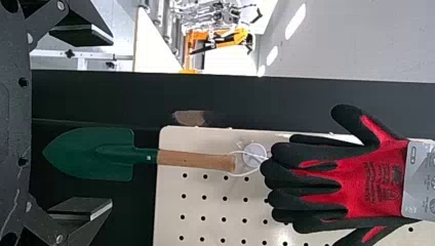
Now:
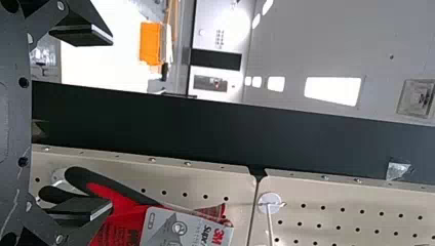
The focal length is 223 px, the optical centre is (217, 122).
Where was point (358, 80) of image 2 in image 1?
hidden
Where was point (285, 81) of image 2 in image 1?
hidden
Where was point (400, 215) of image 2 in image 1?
out of view
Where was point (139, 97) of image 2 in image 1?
[302, 81]
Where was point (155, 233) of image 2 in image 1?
[418, 167]
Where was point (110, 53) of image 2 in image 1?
hidden
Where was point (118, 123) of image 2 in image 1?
[284, 106]
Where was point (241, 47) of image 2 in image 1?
hidden
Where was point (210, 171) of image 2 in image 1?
hidden
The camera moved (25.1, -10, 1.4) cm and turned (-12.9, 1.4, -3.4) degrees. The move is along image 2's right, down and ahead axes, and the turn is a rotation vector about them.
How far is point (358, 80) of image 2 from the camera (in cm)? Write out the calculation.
Same point in image 1: hidden, so can't triangulate
Depth ≈ 210.2 cm
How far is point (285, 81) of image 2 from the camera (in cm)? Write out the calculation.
Same point in image 1: hidden, so can't triangulate
Depth ≈ 320.0 cm
